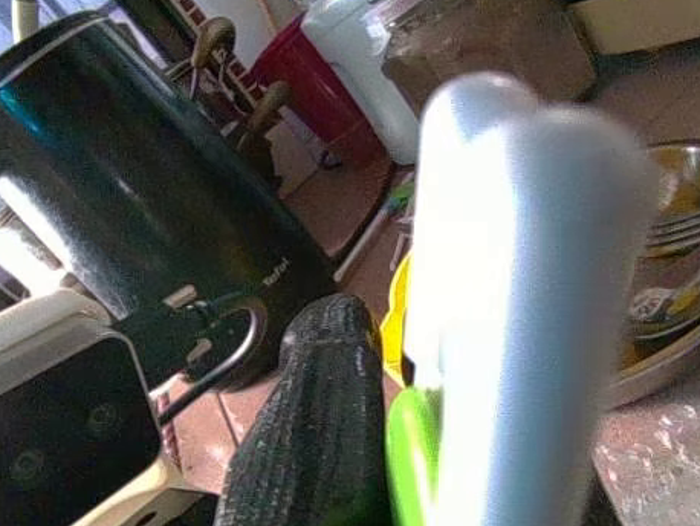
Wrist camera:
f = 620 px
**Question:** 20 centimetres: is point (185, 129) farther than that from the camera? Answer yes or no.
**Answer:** yes

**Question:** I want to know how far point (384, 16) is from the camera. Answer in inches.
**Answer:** 17.6 inches

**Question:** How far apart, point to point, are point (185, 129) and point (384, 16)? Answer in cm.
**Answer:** 16.3 centimetres

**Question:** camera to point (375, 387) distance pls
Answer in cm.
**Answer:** 7.3 centimetres

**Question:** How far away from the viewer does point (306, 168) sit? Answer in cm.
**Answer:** 82.4 centimetres

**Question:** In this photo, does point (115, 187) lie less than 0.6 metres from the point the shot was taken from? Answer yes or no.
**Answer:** yes

